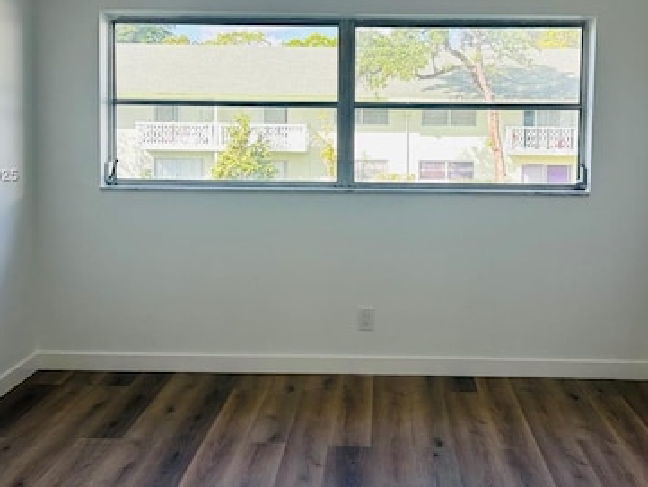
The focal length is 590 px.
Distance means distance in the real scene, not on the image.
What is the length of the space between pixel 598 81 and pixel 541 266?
1.04m

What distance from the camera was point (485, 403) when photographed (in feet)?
10.0

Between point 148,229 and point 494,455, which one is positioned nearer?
point 494,455

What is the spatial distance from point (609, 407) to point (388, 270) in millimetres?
1292

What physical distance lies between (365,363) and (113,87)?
6.82 feet

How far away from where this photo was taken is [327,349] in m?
3.40

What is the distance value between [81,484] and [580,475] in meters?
1.96

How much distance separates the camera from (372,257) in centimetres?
328

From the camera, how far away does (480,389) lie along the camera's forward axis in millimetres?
3201

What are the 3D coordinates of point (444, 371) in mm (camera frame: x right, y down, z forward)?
(672, 693, 3354)

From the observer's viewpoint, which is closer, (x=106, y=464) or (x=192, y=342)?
(x=106, y=464)

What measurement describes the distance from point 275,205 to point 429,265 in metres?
0.90

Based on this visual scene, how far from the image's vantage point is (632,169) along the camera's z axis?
307cm

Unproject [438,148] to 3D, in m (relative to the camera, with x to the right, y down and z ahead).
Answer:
(0.64, -0.53, 3.22)

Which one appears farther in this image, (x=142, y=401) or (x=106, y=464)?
(x=142, y=401)

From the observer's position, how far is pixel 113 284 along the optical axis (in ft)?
11.2

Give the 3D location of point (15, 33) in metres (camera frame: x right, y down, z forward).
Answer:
(-1.58, -1.09, 3.06)

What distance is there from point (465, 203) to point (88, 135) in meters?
2.09

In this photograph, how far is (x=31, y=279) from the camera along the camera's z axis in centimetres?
341

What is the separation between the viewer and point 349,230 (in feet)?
10.7

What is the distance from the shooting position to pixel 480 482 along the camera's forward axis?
2.42 meters
